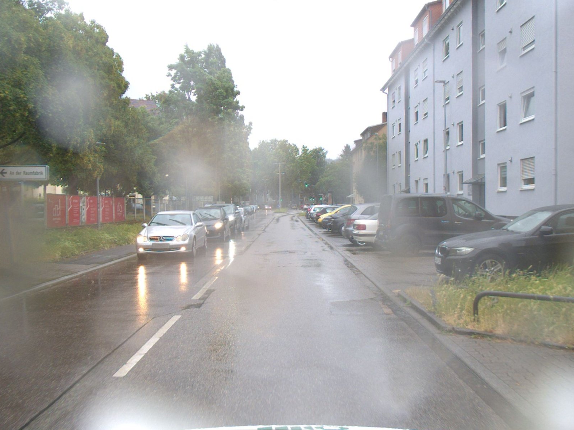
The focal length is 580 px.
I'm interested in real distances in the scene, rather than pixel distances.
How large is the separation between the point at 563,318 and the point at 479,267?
376 cm

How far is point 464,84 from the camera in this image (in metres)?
33.2

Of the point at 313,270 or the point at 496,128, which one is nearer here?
the point at 313,270

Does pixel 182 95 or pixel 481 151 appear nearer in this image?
pixel 481 151

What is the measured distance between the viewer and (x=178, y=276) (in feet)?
55.6

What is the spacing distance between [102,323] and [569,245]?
7978 mm

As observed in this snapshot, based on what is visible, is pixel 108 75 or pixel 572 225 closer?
pixel 572 225

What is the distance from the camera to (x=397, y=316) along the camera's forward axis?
7.88 meters

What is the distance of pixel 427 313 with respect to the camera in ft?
26.1

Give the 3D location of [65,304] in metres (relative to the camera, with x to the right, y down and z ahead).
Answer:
(-6.38, 2.46, 16.55)

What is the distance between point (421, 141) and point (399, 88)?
10441 millimetres

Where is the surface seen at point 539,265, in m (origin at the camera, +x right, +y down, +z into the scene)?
(3.84, 0.73, 8.92)

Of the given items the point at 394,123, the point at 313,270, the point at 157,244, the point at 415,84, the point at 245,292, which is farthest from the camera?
the point at 394,123

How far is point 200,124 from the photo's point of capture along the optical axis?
120ft

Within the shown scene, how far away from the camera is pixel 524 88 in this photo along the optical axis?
25.1 m

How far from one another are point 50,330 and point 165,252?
3.96 meters

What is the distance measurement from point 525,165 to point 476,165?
6314 mm

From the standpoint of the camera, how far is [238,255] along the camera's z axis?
54.8ft

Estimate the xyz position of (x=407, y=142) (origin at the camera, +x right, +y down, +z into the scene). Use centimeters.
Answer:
(1026, -592, 4962)

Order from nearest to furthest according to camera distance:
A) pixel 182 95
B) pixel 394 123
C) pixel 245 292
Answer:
pixel 245 292
pixel 182 95
pixel 394 123

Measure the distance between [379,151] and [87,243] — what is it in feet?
157

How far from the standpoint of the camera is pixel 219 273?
1245 centimetres

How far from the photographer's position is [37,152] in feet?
60.6
